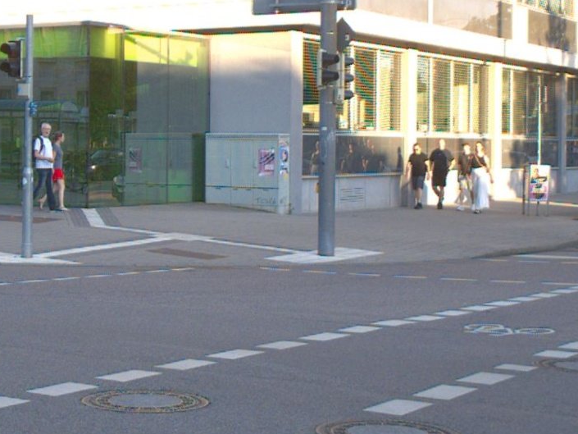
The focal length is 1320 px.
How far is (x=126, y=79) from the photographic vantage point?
2892 cm

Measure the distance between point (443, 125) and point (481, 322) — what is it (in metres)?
27.1

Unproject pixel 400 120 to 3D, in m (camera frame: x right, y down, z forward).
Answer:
(3.04, -2.55, 36.90)

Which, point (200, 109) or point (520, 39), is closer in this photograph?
point (200, 109)

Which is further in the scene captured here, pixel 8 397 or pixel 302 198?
pixel 302 198

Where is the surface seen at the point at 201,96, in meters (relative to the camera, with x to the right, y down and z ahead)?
(-2.15, -2.81, 32.23)

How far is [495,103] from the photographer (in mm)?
42874

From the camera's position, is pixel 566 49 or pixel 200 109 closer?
pixel 200 109

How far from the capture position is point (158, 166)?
32.2 m

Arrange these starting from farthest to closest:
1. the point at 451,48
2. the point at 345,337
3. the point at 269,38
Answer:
the point at 451,48
the point at 269,38
the point at 345,337

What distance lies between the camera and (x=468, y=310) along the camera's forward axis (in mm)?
13828

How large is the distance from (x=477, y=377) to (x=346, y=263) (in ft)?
38.3

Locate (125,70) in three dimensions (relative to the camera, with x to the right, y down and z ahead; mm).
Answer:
(-3593, -3054, 28840)

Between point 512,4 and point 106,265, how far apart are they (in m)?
26.3

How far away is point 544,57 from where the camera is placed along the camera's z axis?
44584 millimetres

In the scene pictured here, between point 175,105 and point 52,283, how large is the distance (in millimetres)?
16952

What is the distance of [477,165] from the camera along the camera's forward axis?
116 ft

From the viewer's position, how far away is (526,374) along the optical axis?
30.3 ft

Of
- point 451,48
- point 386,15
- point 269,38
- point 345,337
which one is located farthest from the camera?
point 451,48

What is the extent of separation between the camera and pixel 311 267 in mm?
20143

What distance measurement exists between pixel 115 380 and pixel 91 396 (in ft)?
1.86

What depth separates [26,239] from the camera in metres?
19.7

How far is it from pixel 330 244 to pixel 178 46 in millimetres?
11542
